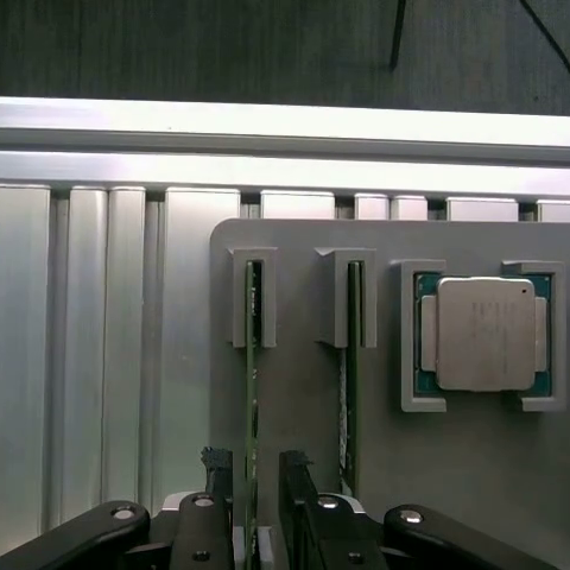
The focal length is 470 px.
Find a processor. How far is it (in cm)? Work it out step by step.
Location: (483, 334)
Opposite edges: (416, 334), (550, 334)
Apparent size = 550 - 416 = 134 px
Real size ≈ 5.2 cm
Distance = focal length · real size / apparent size = 470 · 5.2 / 134 = 18.2 cm
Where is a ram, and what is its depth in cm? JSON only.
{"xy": [251, 343], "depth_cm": 16.6}
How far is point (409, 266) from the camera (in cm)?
17.9
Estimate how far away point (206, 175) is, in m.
0.20
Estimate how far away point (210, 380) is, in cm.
18.9
